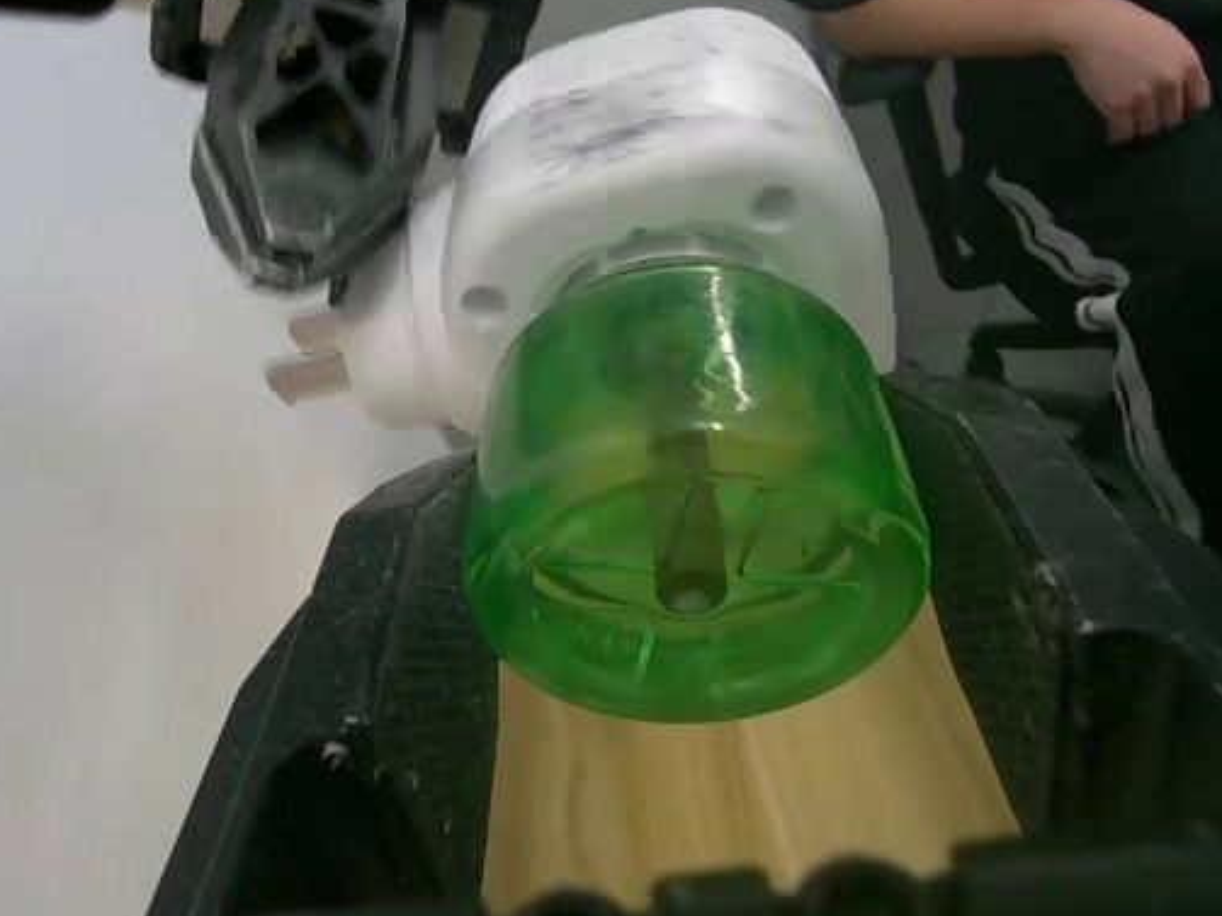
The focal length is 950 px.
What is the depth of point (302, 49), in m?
0.127
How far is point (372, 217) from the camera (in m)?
0.120
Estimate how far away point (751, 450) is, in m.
0.076
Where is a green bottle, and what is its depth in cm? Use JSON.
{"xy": [696, 530], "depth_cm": 8.2}
